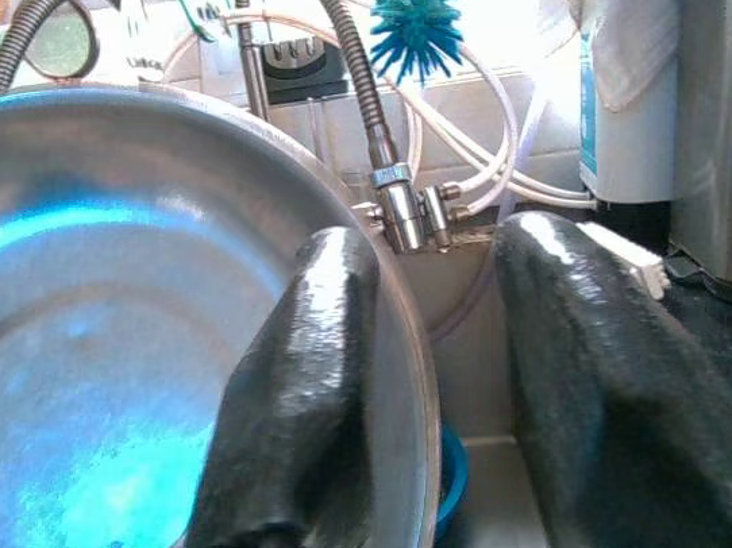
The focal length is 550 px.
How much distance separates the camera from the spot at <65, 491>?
15.0 centimetres
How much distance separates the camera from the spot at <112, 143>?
15.9 centimetres
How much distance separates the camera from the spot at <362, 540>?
6.3 centimetres
